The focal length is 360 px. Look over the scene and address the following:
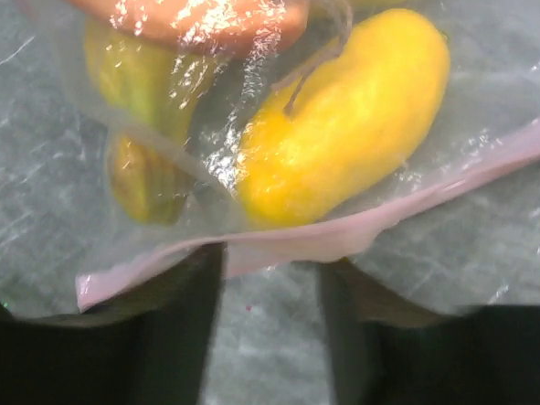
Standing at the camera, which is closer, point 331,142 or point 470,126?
point 331,142

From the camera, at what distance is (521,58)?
17.9 centimetres

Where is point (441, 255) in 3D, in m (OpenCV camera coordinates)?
(0.091, 0.028, 0.187)

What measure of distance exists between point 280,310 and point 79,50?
0.211m

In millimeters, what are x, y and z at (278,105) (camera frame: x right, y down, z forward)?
(3, -38, 142)

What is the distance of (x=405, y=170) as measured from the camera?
0.191 metres

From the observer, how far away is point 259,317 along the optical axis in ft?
0.686

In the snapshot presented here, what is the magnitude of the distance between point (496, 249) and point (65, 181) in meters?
0.262

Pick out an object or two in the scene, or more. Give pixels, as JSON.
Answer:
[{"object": "orange slice", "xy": [194, 12]}, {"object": "pink zip strip", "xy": [348, 234]}]

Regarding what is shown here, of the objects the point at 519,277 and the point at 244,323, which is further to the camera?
the point at 244,323

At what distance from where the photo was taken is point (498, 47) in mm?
182

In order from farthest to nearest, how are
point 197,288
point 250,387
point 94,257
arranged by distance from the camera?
point 94,257 → point 250,387 → point 197,288

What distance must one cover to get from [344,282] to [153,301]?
0.048 meters

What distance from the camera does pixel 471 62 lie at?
18.5 cm

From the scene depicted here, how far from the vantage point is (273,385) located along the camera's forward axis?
0.679ft

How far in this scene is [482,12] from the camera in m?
0.183

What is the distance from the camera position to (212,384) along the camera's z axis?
0.215 metres
